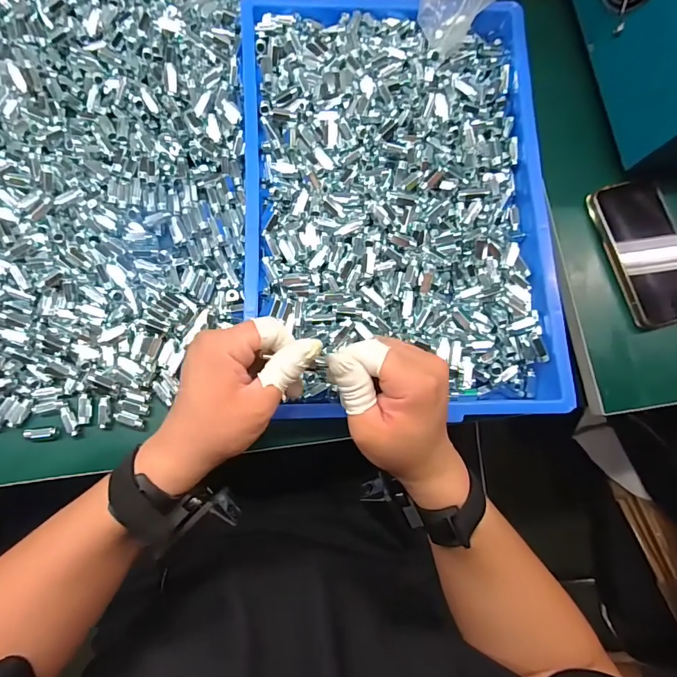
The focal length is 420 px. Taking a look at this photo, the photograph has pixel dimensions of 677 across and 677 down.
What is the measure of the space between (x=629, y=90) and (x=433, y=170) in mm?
228

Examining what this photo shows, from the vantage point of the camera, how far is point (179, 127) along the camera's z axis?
0.411 metres

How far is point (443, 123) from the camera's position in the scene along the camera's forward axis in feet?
1.450

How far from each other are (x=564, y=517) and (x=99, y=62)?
134.3cm

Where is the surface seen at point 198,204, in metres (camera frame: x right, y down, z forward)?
(-0.141, -0.132, 0.409)

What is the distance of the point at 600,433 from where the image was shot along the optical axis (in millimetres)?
800

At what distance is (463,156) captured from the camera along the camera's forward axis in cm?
43.6

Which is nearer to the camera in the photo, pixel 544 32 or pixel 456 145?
pixel 456 145

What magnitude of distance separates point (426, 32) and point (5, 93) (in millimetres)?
434

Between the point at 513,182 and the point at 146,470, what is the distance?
1.421 feet

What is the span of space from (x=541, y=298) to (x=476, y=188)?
122 millimetres

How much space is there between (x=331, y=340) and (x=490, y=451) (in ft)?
3.598

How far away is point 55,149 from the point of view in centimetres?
38.8

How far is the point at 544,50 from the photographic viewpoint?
56.2 centimetres

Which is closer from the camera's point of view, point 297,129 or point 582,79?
point 297,129

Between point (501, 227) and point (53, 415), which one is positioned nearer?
point (53, 415)

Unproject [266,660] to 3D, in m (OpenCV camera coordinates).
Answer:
(-0.050, 0.216, 0.276)

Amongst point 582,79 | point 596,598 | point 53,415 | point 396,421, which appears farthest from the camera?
point 596,598

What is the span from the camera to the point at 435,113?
1.456ft

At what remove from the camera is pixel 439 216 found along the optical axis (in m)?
0.428

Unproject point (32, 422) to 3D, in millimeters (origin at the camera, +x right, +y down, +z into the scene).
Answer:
(-280, 77, 354)

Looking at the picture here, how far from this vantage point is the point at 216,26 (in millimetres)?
433

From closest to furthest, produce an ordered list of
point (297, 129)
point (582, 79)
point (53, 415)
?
point (53, 415) < point (297, 129) < point (582, 79)
